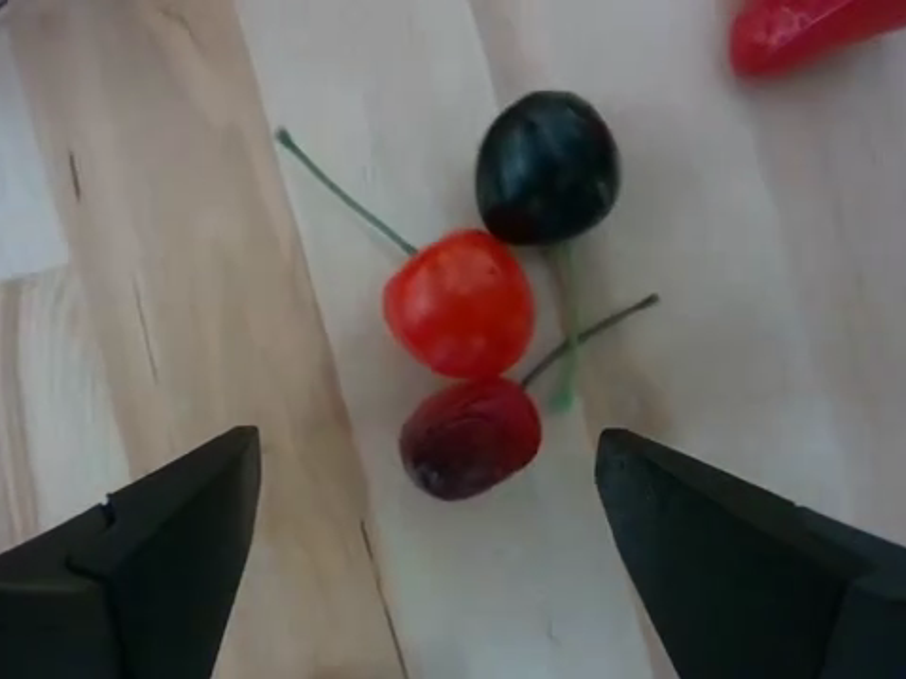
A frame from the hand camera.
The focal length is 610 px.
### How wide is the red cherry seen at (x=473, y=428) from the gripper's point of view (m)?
0.024 metres.

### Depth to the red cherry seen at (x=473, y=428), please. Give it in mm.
102 millimetres.

